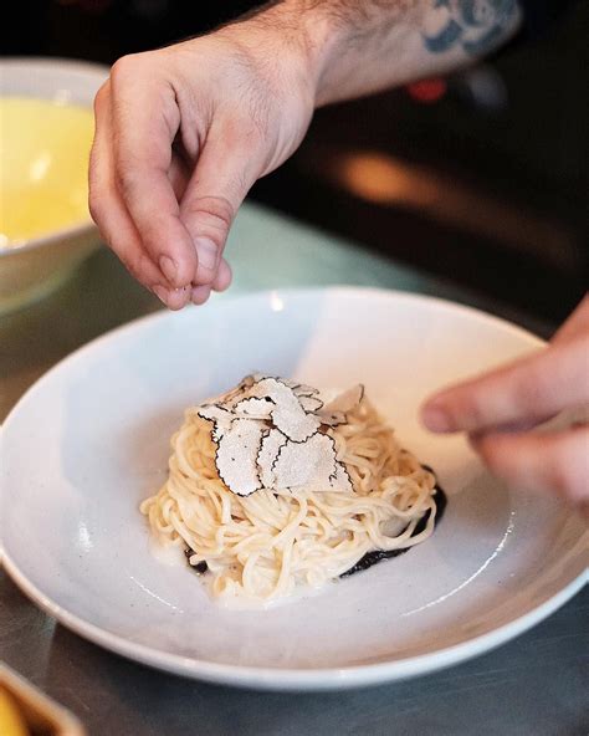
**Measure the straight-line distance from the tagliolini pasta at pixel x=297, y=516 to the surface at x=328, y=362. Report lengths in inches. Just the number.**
4.2

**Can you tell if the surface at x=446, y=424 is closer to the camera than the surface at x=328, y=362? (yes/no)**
yes

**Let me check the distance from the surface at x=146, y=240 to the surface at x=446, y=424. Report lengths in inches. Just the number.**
5.9

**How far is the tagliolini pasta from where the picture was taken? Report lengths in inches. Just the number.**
26.0

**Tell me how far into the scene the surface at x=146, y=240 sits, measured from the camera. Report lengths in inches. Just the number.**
25.2

